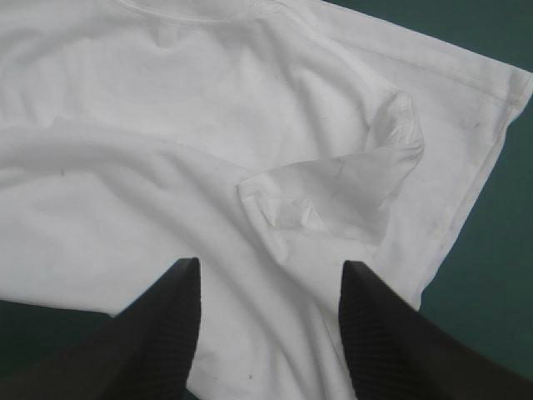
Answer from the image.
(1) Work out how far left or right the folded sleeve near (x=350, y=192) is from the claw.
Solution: right 5.9 centimeters
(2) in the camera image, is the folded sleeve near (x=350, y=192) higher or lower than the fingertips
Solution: higher
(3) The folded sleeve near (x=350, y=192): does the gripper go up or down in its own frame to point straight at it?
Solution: down
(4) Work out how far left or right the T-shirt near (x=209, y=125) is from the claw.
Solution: left 4.6 centimeters
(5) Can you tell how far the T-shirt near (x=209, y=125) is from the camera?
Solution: 32.1 centimeters
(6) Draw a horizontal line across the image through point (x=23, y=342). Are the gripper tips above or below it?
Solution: above
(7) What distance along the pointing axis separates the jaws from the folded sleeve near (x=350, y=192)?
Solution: 16.9 centimeters
